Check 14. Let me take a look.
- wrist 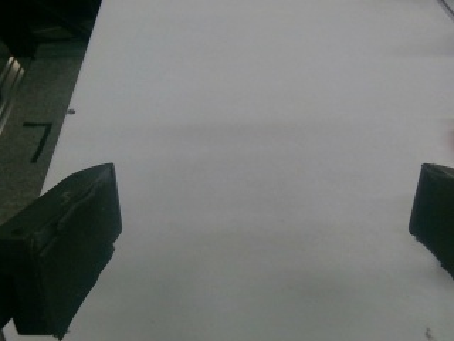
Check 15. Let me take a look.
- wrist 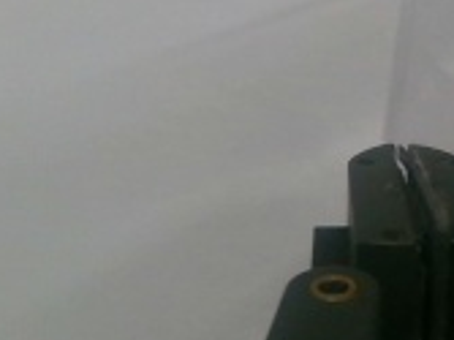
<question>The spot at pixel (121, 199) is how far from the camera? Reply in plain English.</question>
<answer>Seen from the camera, the spot at pixel (121, 199) lies at a depth of 165 mm.</answer>
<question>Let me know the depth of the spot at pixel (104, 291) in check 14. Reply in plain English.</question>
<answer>The camera depth at the spot at pixel (104, 291) in check 14 is 117 mm.</answer>
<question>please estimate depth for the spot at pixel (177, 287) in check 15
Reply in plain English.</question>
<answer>The z-distance from the camera to the spot at pixel (177, 287) in check 15 is 149 mm.</answer>
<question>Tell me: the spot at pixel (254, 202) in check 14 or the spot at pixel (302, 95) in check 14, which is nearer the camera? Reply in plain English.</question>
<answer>Comparing how far the spot at pixel (254, 202) in check 14 and the spot at pixel (302, 95) in check 14 are from the camera, the nearer is the spot at pixel (254, 202) in check 14.</answer>
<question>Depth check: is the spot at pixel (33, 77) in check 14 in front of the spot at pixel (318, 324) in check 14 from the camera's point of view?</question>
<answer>nope</answer>
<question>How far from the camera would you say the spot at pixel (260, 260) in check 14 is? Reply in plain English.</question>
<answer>The camera is separated from the spot at pixel (260, 260) in check 14 by 124 mm.</answer>
